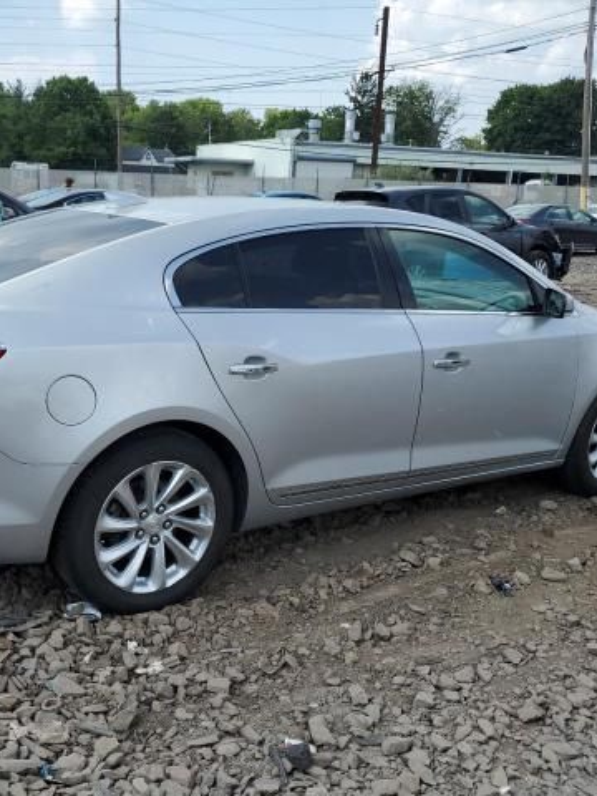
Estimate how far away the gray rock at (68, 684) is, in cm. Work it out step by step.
Edge pixels: (49, 687), (83, 687)
True size ≈ 11.2 cm
Apparent size = 83 − 49 = 34 px
Focal length ≈ 950 px
Depth = focal length × true size / apparent size = 950 × 11.2 / 34 = 312.9 cm
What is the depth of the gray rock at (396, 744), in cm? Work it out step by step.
Edge pixels: (380, 745), (412, 745)
True size ≈ 10.0 cm
Apparent size = 412 − 380 = 32 px
Depth = focal length × true size / apparent size = 950 × 10.0 / 32 = 296.9 cm
